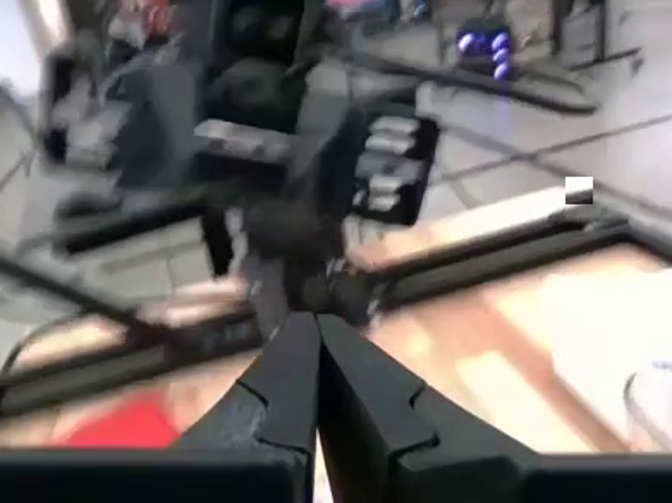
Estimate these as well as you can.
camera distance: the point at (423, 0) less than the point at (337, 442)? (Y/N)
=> N.
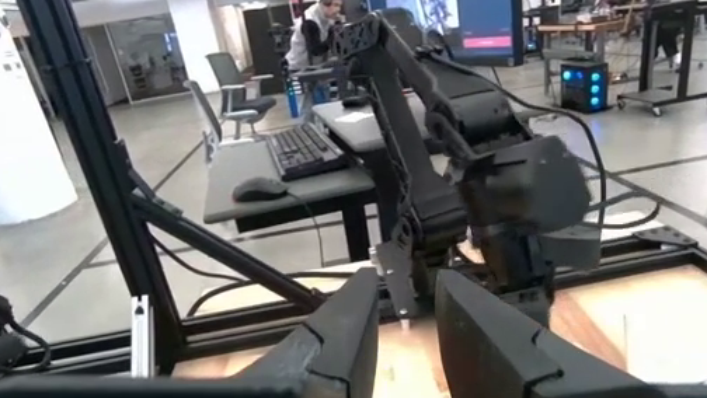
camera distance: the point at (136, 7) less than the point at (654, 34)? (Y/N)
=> N.
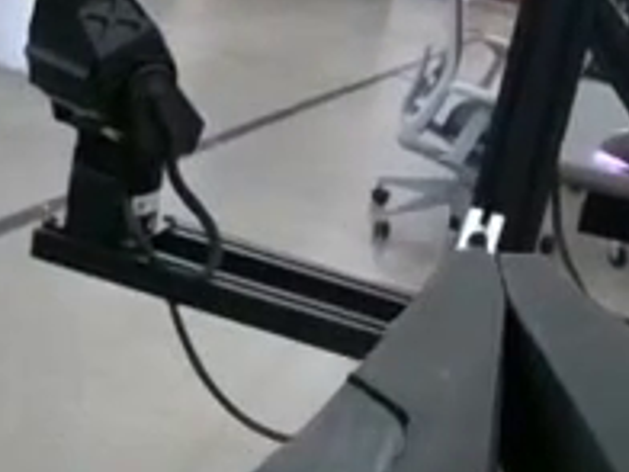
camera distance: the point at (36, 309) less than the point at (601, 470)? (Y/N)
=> N.
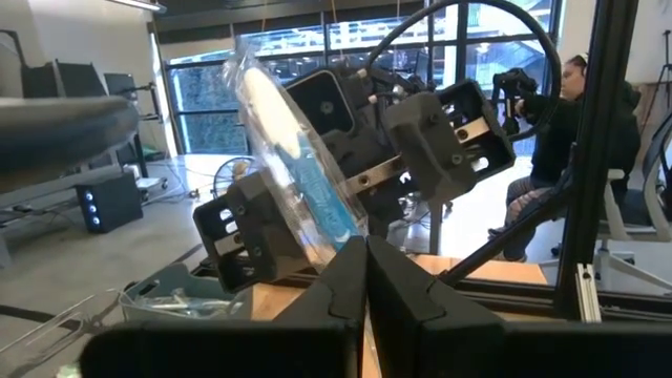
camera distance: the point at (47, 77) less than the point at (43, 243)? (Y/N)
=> N.
